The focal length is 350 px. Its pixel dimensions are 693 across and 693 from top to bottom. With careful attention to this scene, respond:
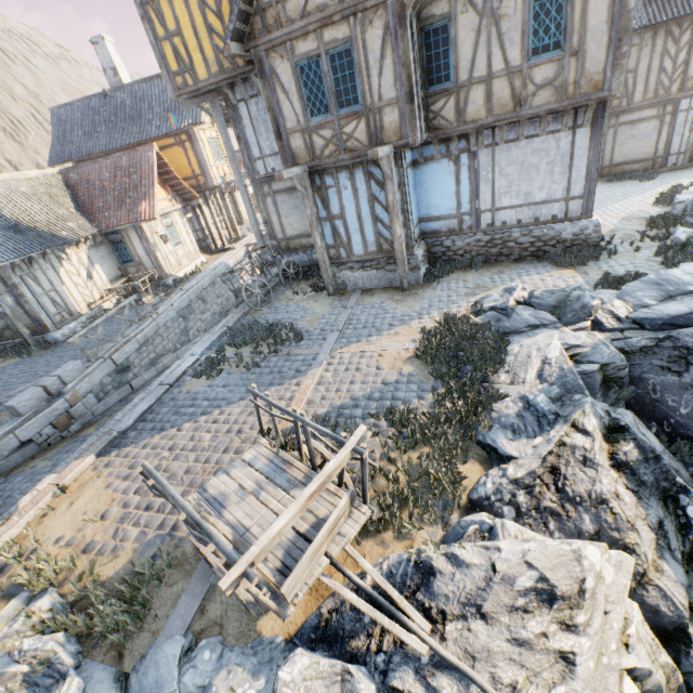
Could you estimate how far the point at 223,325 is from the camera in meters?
11.5

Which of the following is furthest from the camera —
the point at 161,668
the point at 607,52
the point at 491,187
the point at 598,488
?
the point at 491,187

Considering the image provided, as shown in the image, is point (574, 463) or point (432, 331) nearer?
point (574, 463)

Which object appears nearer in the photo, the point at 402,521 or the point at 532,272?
the point at 402,521

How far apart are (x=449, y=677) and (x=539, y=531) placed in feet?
6.52

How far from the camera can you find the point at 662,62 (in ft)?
48.8

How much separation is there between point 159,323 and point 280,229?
246 inches

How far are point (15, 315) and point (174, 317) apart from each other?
562 centimetres

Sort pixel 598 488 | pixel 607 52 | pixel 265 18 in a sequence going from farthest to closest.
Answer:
pixel 265 18 > pixel 607 52 > pixel 598 488

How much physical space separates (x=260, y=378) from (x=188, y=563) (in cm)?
431

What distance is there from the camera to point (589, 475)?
433cm

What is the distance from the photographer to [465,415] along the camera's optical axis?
5.76 metres

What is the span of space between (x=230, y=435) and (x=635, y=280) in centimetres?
949

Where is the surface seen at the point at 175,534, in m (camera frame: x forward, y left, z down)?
(5.17, 2.54, 2.80)

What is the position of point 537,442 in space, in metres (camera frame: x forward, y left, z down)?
(4.89, -2.70, 1.35)

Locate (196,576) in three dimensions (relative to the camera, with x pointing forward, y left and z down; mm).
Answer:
(4484, 1941, 2978)

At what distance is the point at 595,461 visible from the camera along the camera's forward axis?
14.5ft

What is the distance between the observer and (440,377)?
680 centimetres

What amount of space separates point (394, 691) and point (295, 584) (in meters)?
1.19

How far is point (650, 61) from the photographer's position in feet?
49.0

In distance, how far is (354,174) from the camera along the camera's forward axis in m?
10.2

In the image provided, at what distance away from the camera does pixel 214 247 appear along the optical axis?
2336 centimetres

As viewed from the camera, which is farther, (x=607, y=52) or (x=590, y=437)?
(x=607, y=52)
